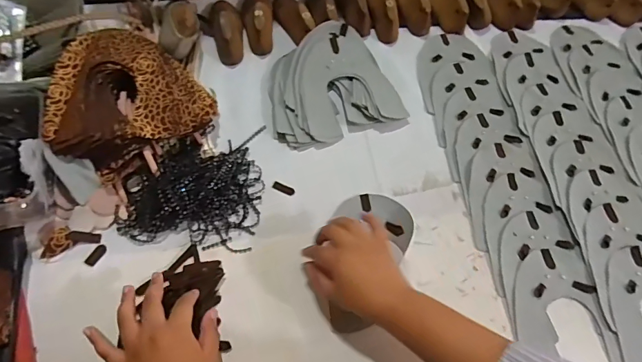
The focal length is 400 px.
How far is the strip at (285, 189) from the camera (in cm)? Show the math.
Edge pixels: (273, 183), (294, 193)
True size ≈ 3.2 cm
Size in pixels = √((294 − 273)² + (193 − 183)²) = 23 px
Distance from the camera = focal length × true size ÷ size in pixels = 400 × 3.2 ÷ 23 = 55.7 cm
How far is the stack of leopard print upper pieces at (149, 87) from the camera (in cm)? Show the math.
Edge pixels: (44, 102), (216, 103)
True size ≈ 22.5 cm
Size in pixels = √((216 − 44)² + (103 − 102)²) = 172 px
Distance from the camera = focal length × true size ÷ size in pixels = 400 × 22.5 ÷ 172 = 52.3 cm
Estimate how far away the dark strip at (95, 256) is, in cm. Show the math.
Edge pixels: (105, 245), (87, 265)
True size ≈ 3.2 cm
Size in pixels = √((105 − 87)² + (265 − 245)²) = 27 px
Distance from the camera = focal length × true size ÷ size in pixels = 400 × 3.2 ÷ 27 = 47.4 cm
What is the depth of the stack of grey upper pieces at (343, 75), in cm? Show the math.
Edge pixels: (273, 136), (397, 92)
True size ≈ 20.1 cm
Size in pixels = √((397 − 273)² + (136 − 92)²) = 132 px
Distance from the camera = focal length × true size ÷ size in pixels = 400 × 20.1 ÷ 132 = 60.9 cm
